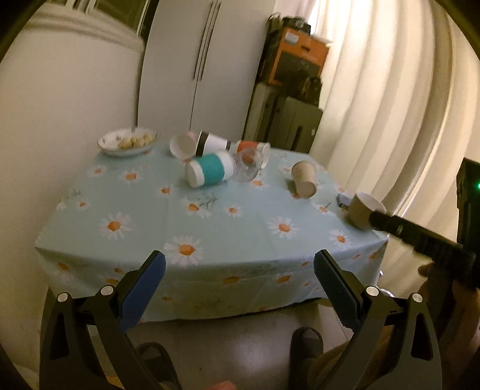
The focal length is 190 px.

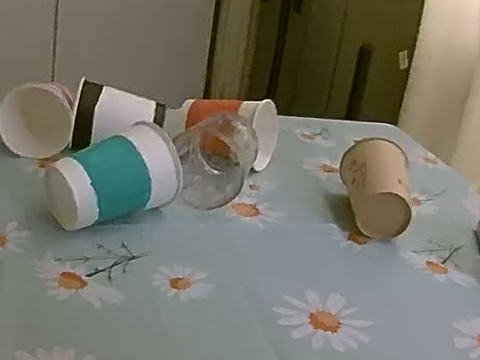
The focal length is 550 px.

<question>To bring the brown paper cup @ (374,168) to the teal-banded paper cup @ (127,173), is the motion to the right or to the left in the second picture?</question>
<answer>left</answer>
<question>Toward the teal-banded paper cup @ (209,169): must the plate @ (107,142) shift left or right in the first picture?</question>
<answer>right</answer>
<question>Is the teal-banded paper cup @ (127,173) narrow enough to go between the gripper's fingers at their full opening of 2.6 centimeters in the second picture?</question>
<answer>no</answer>
